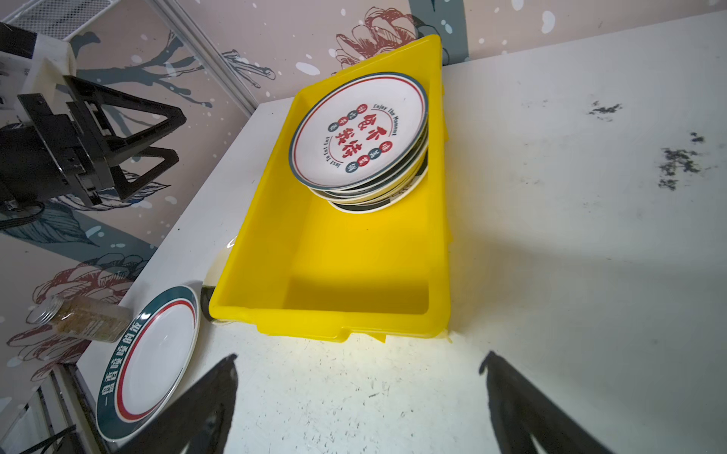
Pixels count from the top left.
From the look of it, pixel (x=267, y=109) is 720 mm from the camera.
Out of the teal-and-red rimmed plate seen at (x=150, y=361) and pixel (x=258, y=131), the one further from the camera is pixel (x=258, y=131).
The direct distance between the teal-and-red rimmed plate seen at (x=150, y=361) and the spice jar seen at (x=82, y=318) works out to 152 mm.
